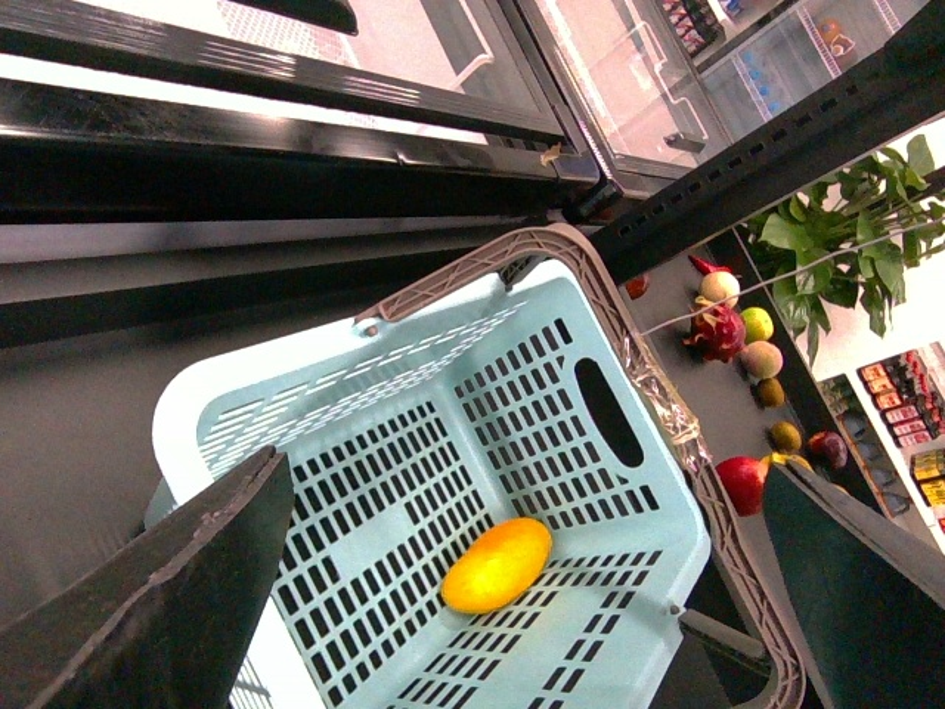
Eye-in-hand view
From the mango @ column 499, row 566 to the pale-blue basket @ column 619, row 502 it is 5 inches.
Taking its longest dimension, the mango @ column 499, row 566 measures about 5 inches.
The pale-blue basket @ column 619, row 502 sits 22 inches from the camera.
